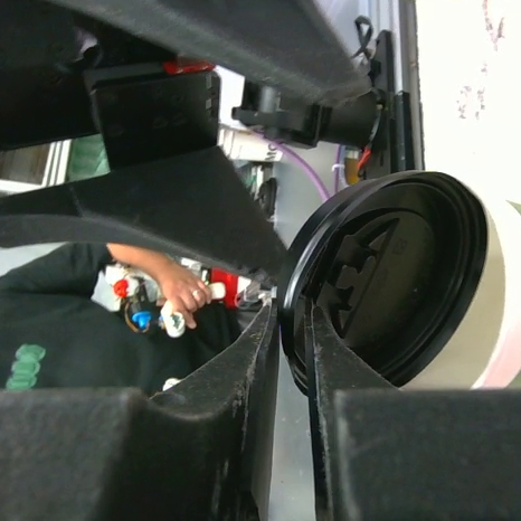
Relative to the gripper, the black lid is on the right.
